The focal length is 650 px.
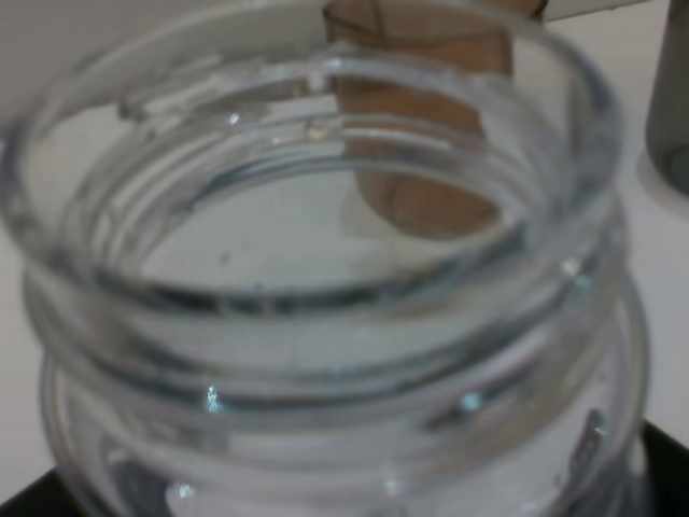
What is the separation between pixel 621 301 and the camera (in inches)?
8.68

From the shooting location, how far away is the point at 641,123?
300 millimetres

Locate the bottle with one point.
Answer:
[323,324]

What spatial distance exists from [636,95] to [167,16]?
0.807 ft

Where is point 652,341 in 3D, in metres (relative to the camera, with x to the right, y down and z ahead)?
(0.096, 0.027, 0.206)

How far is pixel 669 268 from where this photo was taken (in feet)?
0.75

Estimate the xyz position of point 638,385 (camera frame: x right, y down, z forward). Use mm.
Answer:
(87, 39, 195)

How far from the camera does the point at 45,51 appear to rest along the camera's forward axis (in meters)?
0.36

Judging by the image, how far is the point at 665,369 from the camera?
0.20 metres

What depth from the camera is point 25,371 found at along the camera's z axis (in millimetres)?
220

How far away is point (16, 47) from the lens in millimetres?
351

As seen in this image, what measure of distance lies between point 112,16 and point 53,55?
3.9 cm

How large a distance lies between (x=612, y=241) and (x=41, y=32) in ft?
0.99

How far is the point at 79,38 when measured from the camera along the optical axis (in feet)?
1.17

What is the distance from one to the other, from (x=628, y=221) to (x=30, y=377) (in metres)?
0.22
